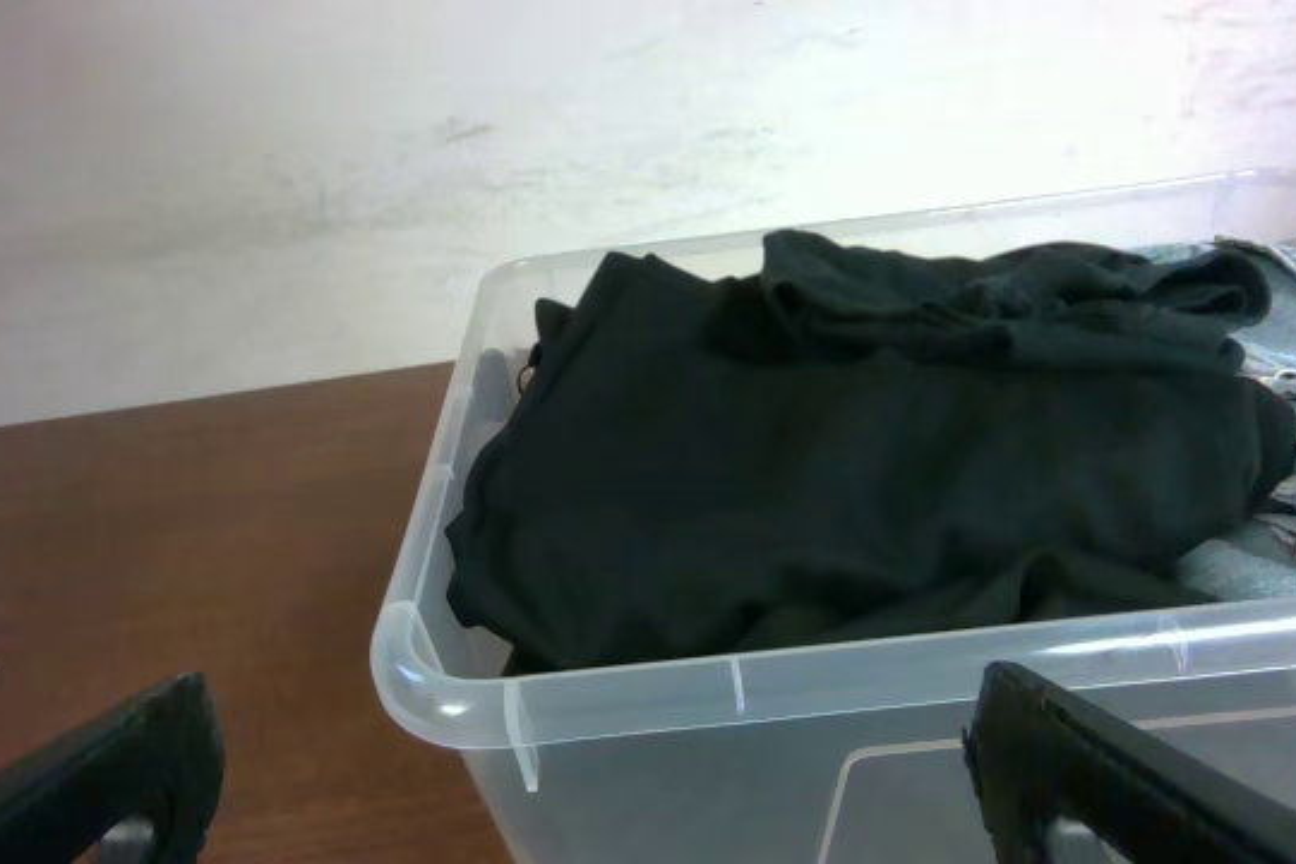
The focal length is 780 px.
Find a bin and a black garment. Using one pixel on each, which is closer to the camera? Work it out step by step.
Bin: at (553, 697), depth ≈ 14.6 cm
Black garment: at (865, 457), depth ≈ 20.4 cm
Depths: 14.6 < 20.4
Answer: bin
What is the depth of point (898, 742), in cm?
16.3
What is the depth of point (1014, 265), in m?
0.311
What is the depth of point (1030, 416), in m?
0.209
